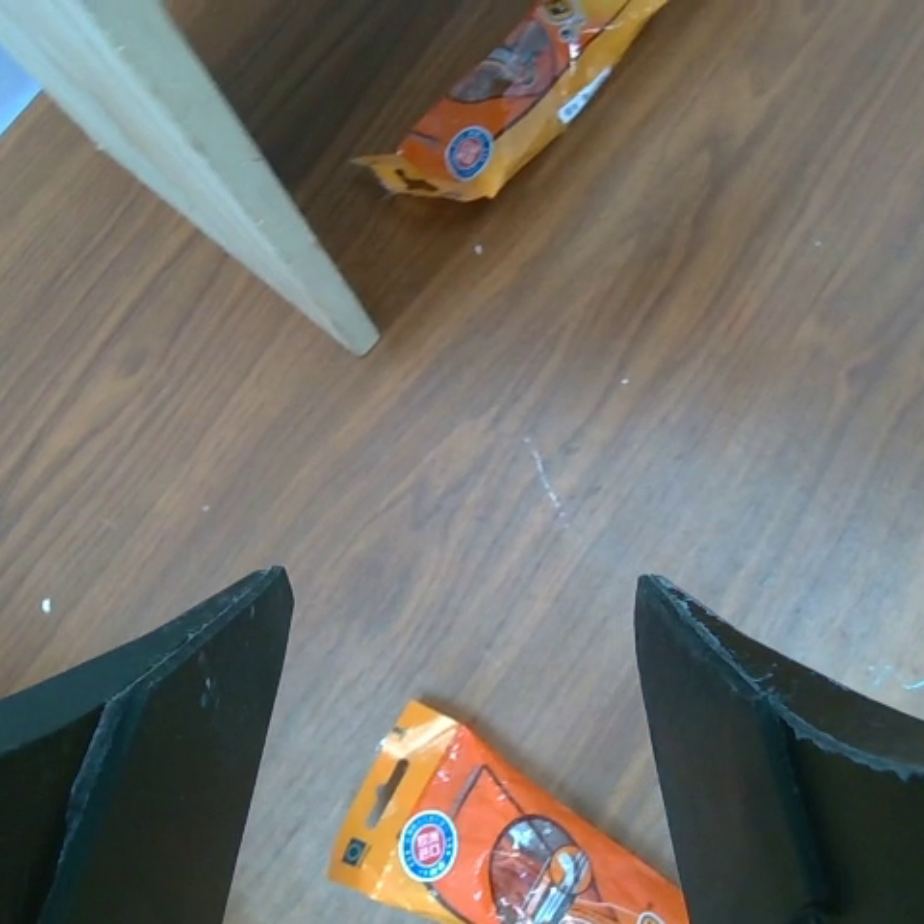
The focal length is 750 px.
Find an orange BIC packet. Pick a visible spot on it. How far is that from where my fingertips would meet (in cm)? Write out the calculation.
Where the fingertips would meet: at (459, 592), depth ~ 14.8 cm
Orange BIC packet: at (516, 101), depth ~ 34.8 cm
Ahead = object depth - fingertip depth = 34.8 - 14.8 = 20.0 cm
Right of the fingertips ~ 1.5 cm
Down from the fingertips ~ -19.6 cm
Distance = sqrt(ahead**2 + right**2 + down**2) = sqrt(20.0**2 + 1.5**2 + (-19.6)**2) = 28.0 cm
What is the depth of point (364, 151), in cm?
38.6
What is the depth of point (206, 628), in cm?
11.0
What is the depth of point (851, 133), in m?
0.360
